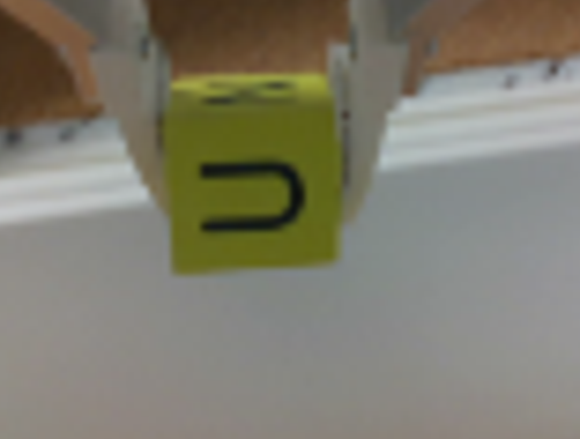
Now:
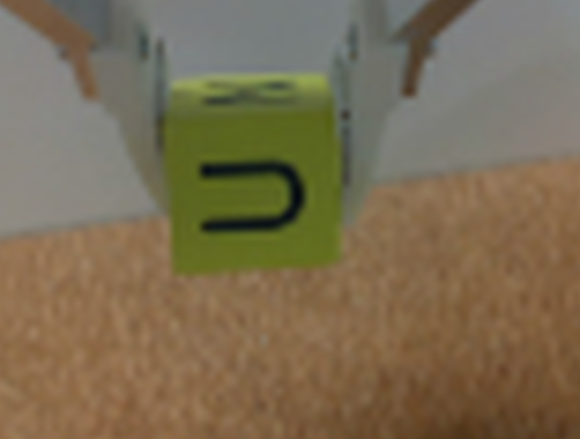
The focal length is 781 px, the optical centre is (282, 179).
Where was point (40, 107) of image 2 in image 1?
out of view
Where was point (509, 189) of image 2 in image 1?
out of view
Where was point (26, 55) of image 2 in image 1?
out of view
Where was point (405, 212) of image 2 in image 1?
out of view
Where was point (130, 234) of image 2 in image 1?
out of view
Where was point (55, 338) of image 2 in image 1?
out of view
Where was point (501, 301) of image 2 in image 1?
out of view
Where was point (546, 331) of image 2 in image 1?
out of view
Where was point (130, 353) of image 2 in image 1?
out of view
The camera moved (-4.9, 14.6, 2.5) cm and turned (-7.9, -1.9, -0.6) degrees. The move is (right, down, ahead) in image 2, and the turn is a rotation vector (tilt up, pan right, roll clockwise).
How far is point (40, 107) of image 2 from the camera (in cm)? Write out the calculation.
In image 1: out of view, so can't triangulate
Depth by eye ≈ 33.2 cm
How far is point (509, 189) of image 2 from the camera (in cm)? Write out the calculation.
In image 1: out of view, so can't triangulate
Depth by eye ≈ 38.2 cm
